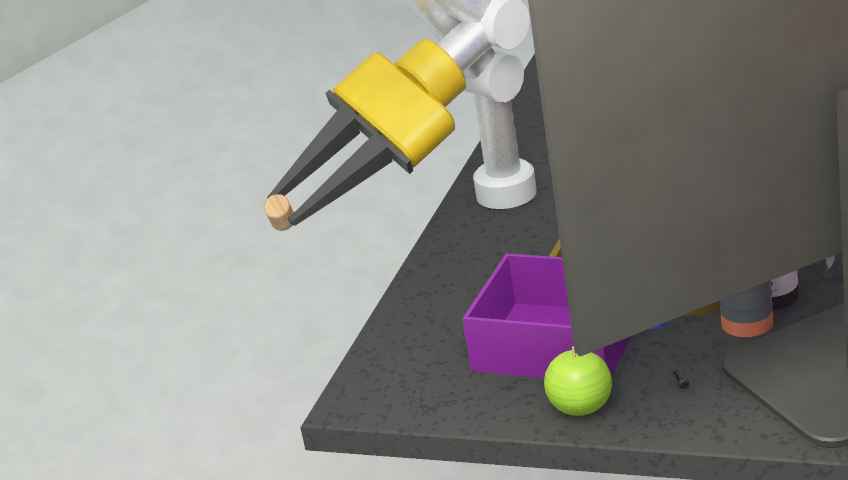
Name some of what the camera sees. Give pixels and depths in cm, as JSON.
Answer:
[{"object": "cylinder", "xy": [278, 212], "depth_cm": 163.7}]

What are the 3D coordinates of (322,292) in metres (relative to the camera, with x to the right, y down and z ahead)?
(-0.221, 0.114, 3.599)

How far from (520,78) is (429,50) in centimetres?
15.3

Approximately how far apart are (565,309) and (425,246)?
0.222m

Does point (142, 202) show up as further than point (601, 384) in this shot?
Yes

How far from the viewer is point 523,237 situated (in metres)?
1.781

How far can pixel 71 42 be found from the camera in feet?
17.063

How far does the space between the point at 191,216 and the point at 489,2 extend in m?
2.416

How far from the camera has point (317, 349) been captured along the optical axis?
3.399 meters

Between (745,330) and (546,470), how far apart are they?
142.3cm

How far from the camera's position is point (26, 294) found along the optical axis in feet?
12.473

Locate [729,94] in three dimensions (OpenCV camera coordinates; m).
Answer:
(0.238, -0.113, 1.291)

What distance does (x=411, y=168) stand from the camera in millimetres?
1662

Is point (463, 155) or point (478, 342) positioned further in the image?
point (463, 155)

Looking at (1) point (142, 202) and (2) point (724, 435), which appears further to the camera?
(1) point (142, 202)

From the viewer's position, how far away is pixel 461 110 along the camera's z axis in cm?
431.1

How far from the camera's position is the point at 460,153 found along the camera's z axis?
13.421 ft

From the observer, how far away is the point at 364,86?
1679 mm
